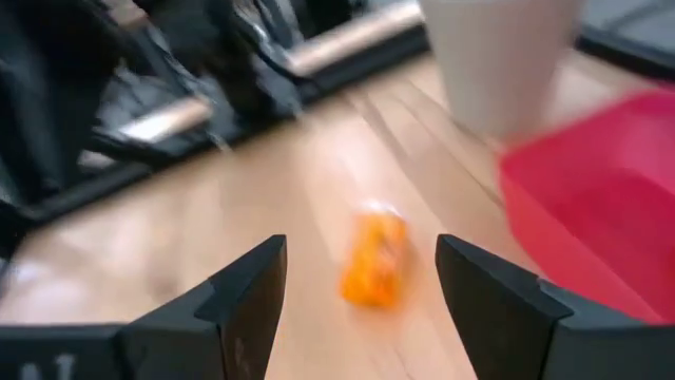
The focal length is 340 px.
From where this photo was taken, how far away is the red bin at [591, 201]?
10.1 inches

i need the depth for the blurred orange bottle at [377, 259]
9.6 inches

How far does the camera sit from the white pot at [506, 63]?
10.5 inches

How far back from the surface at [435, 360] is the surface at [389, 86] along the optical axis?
8.7 inches

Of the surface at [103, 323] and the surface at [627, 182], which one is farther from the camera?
The surface at [103, 323]

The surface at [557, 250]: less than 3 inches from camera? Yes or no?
No

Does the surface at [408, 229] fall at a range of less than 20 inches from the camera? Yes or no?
Yes

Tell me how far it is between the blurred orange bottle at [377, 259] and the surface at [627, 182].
7.9 inches

